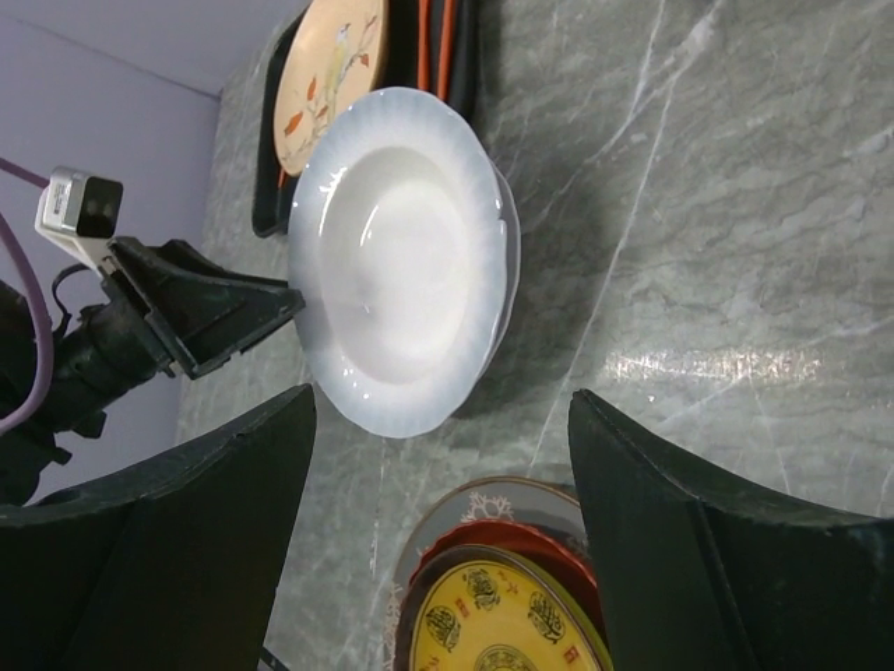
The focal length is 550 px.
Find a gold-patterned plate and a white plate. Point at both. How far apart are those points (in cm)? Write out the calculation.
Gold-patterned plate: pixel (482, 611), depth ≈ 28.8 cm
White plate: pixel (396, 224), depth ≈ 36.9 cm
Difference across the image ≈ 22.7 cm
Depth difference = 36.9 − 28.8 = 8.1 cm
Total distance = √(difference across the image² + depth difference²) = √(22.7² + 8.1²) = 24.1 cm
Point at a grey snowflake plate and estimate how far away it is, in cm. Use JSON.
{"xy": [528, 502], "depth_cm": 27.9}
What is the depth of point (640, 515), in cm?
8.8
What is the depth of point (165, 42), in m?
0.754
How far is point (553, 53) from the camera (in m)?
0.340
